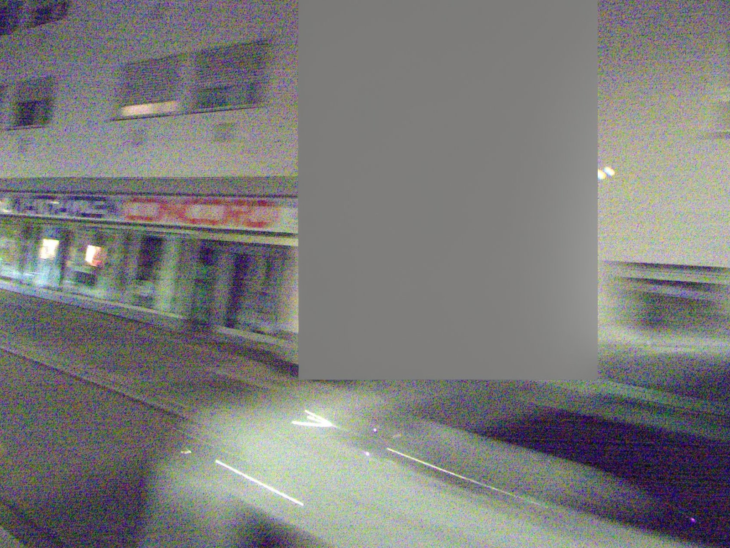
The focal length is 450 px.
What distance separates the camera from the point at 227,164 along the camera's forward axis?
8.83 meters

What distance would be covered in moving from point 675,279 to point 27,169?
47.2 feet

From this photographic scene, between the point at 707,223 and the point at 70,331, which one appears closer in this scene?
the point at 707,223

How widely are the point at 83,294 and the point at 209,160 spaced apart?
24.0 ft

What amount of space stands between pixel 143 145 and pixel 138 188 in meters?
1.52

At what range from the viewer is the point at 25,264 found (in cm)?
1385

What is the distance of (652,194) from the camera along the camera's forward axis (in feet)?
17.6

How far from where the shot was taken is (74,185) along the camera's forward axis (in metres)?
11.7

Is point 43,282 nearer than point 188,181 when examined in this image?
No

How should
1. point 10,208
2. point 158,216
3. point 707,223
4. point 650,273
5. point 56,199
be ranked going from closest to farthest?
point 707,223, point 650,273, point 158,216, point 56,199, point 10,208

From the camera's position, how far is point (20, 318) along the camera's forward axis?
29.7 ft

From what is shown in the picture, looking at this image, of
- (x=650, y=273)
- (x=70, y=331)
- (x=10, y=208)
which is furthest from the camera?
(x=10, y=208)

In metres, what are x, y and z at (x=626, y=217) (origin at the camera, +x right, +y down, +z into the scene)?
(3.02, -0.63, 5.47)

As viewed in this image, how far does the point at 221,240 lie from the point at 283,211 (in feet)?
6.23

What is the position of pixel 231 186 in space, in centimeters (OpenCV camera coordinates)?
(-285, -178, 939)

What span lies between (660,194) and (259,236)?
7.46m

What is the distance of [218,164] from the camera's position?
891cm

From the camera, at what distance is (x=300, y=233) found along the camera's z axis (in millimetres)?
9496

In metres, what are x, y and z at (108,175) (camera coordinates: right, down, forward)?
(-6.04, -2.22, 10.27)

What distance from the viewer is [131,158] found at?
10017 mm

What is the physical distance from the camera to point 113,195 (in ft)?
40.7

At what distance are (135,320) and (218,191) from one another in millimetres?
4223

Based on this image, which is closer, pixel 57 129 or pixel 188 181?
pixel 188 181
